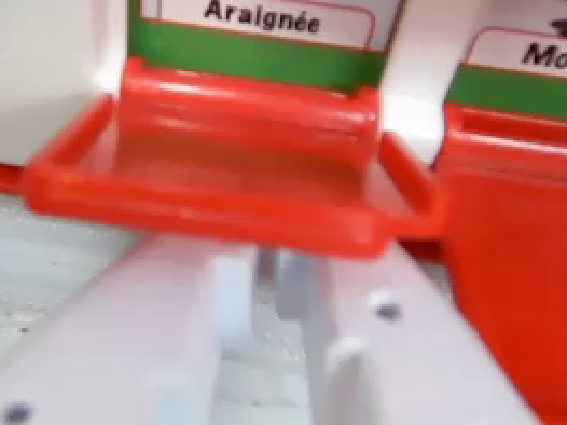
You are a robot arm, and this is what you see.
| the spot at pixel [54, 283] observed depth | 9 cm |
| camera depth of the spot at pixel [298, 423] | 11 cm |
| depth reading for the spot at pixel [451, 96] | 8 cm |
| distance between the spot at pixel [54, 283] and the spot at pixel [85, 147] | 4 cm |
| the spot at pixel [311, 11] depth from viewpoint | 7 cm |
